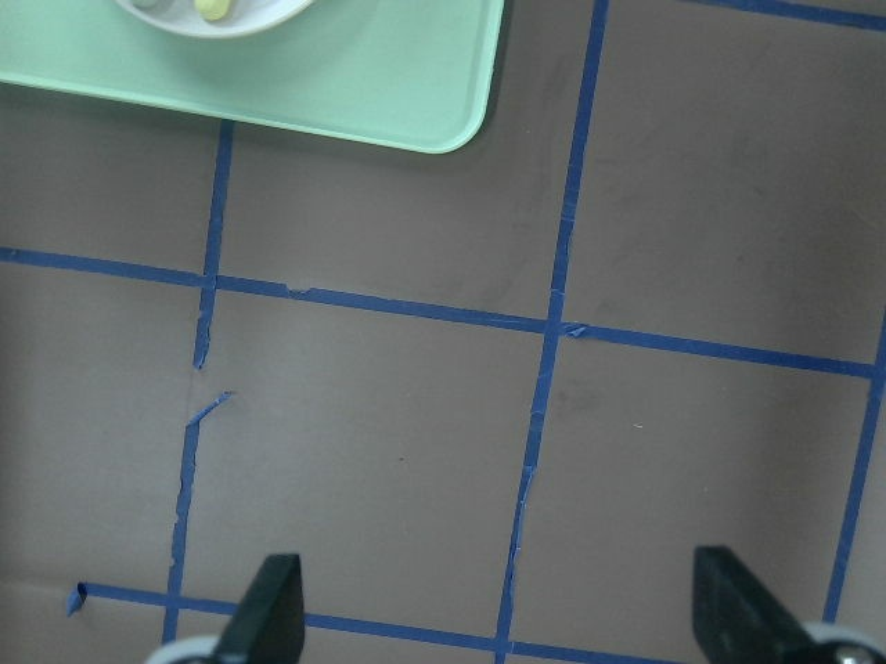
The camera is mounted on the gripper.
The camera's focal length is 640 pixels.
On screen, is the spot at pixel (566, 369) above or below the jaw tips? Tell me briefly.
In the photo, the spot at pixel (566, 369) is above the jaw tips.
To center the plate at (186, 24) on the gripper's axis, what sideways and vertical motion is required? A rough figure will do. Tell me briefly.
19 cm left and 24 cm up, then it's aligned.
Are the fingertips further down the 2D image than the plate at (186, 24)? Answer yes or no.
Yes.
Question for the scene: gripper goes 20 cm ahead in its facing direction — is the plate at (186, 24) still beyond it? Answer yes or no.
Yes
